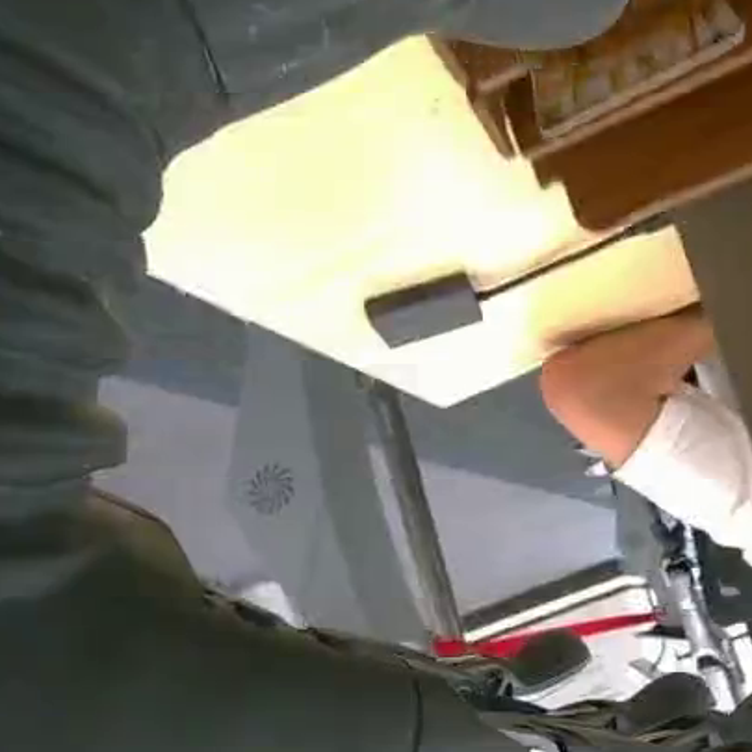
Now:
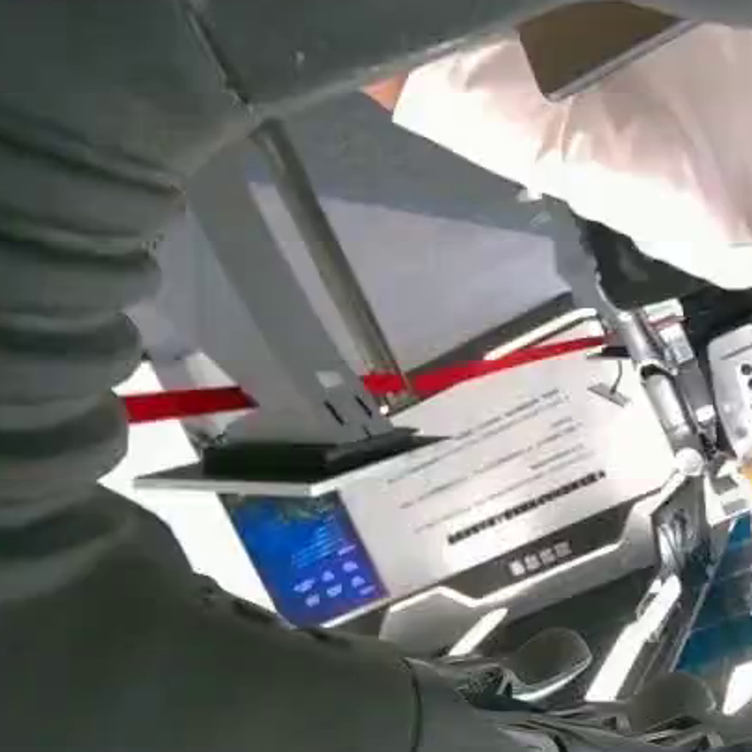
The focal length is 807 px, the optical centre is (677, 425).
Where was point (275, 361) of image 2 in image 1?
[364, 626]
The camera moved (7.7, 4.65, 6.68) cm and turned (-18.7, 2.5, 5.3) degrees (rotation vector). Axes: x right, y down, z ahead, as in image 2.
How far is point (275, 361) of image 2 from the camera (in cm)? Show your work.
Match in image 1: (364, 626)
Lens distortion: small
With the camera's turn undone = (364, 626) rotated by (18.7, -2.5, -5.3) degrees = (341, 389)
Shift in x = 341 − 275 = 66 px
Pixels from centre = 341 − 677 = -336 px
Depth = (focal length × move right − pixels from centre × move ahead) / shift = (807 × 7.7 − (-336) × 6.68) / 66 = (6213.9 − (-2244.48)) / 66 = 8458.38 / 66 = 128.2 cm
